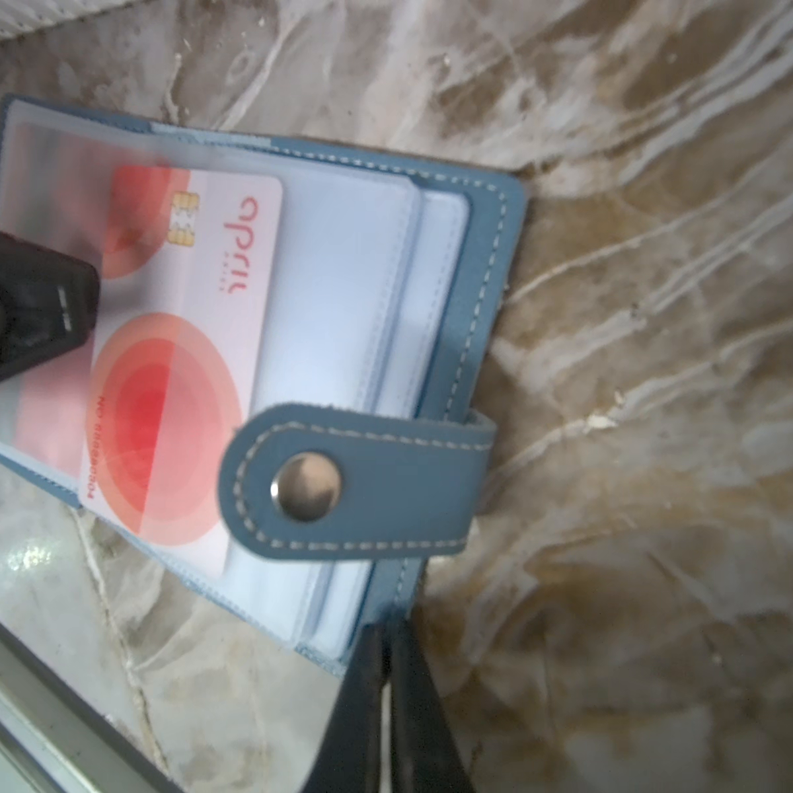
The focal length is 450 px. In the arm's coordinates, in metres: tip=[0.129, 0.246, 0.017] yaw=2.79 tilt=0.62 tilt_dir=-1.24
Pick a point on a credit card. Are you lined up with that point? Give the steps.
Credit card: pixel (186, 384)
Spot straight below the gripper: (390, 637)
Offset right in the image ≈ -0.047 m
Offset up in the image ≈ 0.052 m
Image right, in the arm's axes = (cos(yaw), sin(yaw)) = (cos(2.79), sin(2.79)) = (-0.939, 0.344)
Image up, in the arm's axes = (-sin(yaw), cos(yaw)) = (-0.344, -0.939)
Move = offset right × image right + offset up × image up = -0.047 × (-0.939, 0.344) + 0.052 × (-0.344, -0.939) = (0.026, -0.065) m
New position = tip + move = (0.129, 0.246) + (0.026, -0.065) = (0.155, 0.181) m
Distance to move = √(0.026² + (-0.065)²) = 0.070 m
Lined up (within 0.02 m)? 0.070 ≥ 0.02, so no
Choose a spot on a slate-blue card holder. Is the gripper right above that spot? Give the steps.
Slate-blue card holder: pixel (477, 289)
Spot straight below the gripper: (390, 637)
Offset right in the image ≈ 0.021 m
Offset up in the image ≈ 0.068 m
Image right, in the arm's axes = (cos(yaw), sin(yaw)) = (cos(2.79), sin(2.79)) = (-0.939, 0.344)
Image up, in the arm's axes = (-sin(yaw), cos(yaw)) = (-0.344, -0.939)
Move = offset right × image right + offset up × image up = 0.021 × (-0.939, 0.344) + 0.068 × (-0.344, -0.939) = (-0.043, -0.057) m
New position = tip + move = (0.129, 0.246) + (-0.043, -0.057) = (0.086, 0.189) m
Distance to move = √((-0.043)² + (-0.057)²) = 0.071 m
Lined up (within 0.02 m)? 0.071 ≥ 0.02, so no
